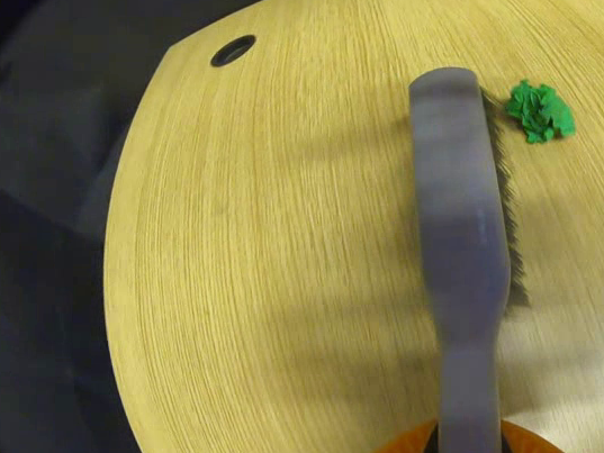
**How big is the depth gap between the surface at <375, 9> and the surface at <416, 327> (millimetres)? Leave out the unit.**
116

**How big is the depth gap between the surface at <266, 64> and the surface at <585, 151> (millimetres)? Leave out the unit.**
145

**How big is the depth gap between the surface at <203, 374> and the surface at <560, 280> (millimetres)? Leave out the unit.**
78

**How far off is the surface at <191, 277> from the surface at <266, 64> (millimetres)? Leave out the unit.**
214

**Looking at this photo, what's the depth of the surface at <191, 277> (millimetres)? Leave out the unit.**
256

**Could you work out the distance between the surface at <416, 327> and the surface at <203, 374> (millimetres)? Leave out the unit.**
152

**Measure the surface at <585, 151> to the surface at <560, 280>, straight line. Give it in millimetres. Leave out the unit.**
97

